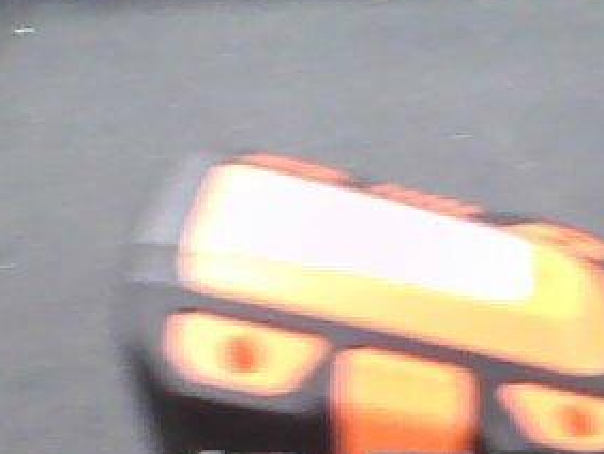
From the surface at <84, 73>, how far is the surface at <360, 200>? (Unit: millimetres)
Just about 479 millimetres.
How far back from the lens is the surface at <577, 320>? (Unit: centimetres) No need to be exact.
The surface at <577, 320> sits about 19 centimetres away.
